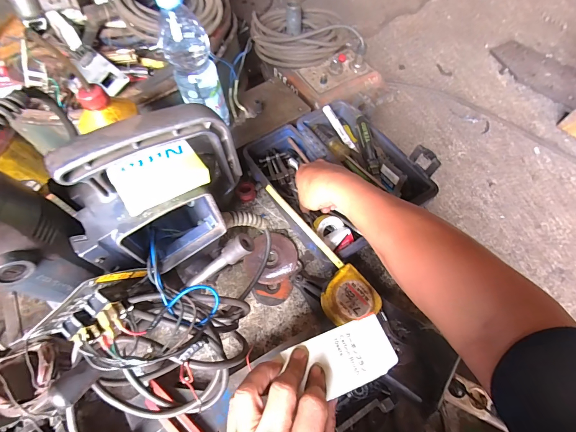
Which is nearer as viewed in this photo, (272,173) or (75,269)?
(75,269)

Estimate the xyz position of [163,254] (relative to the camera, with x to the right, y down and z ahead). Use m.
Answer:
(-0.146, 0.045, 0.353)

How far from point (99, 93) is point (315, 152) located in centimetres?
34.2

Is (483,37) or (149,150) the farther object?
(483,37)

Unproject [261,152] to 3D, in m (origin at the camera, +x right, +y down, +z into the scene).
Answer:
(-0.051, -0.122, 0.582)

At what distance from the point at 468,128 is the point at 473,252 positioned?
927 mm

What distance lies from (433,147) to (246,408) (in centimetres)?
97.8

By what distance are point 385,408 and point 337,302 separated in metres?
0.167

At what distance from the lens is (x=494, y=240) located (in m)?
0.833

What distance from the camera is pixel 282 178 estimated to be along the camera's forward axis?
56.2 centimetres

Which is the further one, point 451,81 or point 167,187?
point 451,81

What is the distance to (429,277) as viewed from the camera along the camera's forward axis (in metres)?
0.297

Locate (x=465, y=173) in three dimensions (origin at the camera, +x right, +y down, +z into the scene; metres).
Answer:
(0.551, -0.132, 0.935)

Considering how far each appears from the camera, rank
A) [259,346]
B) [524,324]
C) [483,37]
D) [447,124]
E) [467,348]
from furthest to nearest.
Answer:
[483,37]
[447,124]
[259,346]
[467,348]
[524,324]

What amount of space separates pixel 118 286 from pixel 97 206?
8.0cm

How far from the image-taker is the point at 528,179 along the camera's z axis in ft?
2.967

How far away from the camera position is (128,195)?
0.884 ft

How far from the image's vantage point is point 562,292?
75.9 centimetres

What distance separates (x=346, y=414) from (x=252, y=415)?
241 millimetres

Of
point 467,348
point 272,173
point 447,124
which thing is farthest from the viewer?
point 447,124

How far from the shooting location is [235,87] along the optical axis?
55.5 centimetres

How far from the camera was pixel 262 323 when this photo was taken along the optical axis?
1.570 feet

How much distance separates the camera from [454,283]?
27.8cm
